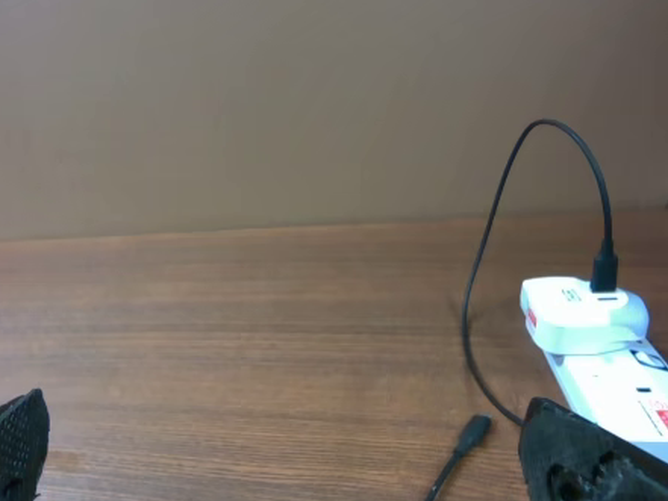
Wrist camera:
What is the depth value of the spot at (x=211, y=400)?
364 mm
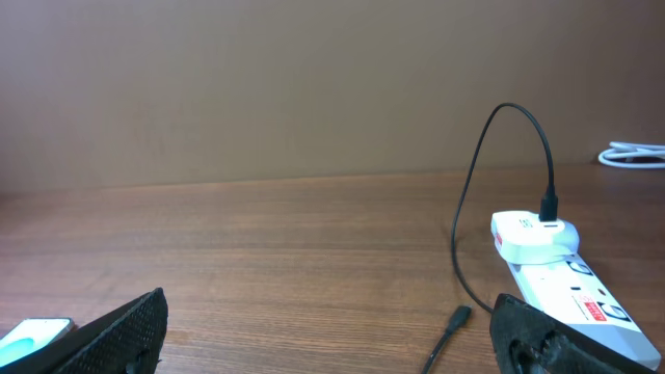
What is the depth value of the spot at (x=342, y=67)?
554 mm
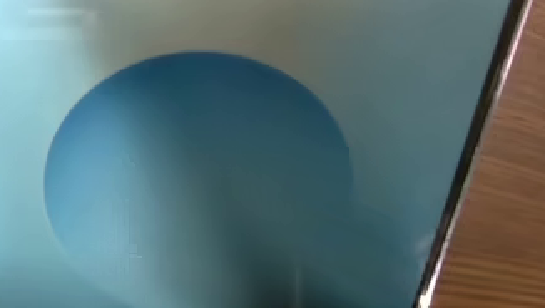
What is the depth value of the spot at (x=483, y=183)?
240 mm
